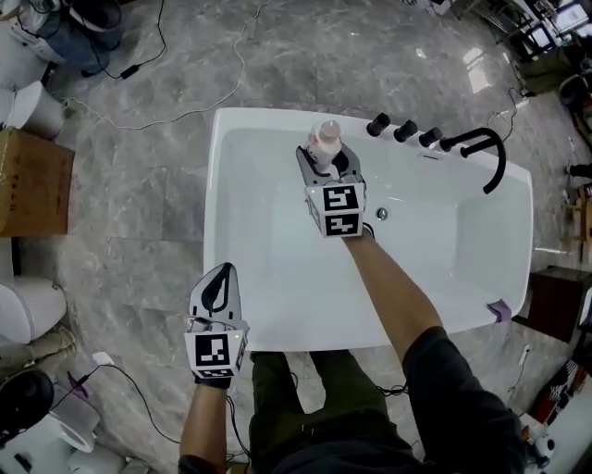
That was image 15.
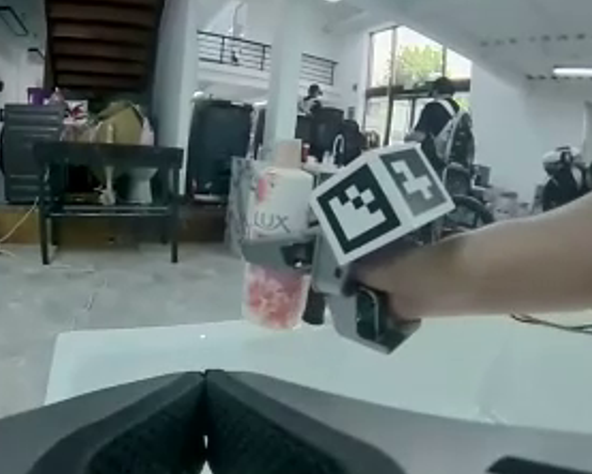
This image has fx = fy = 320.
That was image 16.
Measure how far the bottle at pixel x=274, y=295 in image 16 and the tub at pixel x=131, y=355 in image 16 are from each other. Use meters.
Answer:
0.3 m
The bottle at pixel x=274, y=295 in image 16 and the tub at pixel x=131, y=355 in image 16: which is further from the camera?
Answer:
The tub
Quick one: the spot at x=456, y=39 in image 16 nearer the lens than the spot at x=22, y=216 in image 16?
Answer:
No
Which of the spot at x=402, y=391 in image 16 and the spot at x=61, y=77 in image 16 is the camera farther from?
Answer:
The spot at x=61, y=77 in image 16
